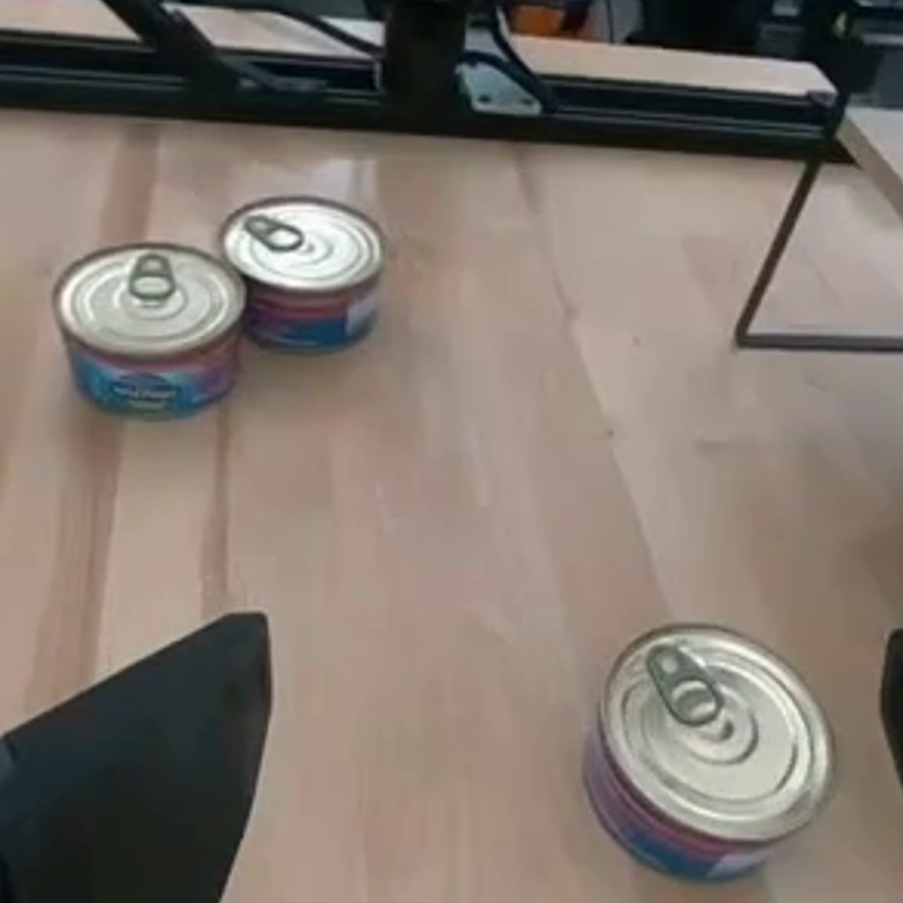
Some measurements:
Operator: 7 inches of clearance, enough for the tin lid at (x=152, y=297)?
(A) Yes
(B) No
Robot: (A)
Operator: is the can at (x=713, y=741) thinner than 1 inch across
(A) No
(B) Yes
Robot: (A)
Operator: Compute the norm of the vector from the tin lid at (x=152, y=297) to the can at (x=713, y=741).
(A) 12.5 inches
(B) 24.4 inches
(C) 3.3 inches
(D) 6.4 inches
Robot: (A)
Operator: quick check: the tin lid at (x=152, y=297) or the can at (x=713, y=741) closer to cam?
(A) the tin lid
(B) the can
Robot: (B)
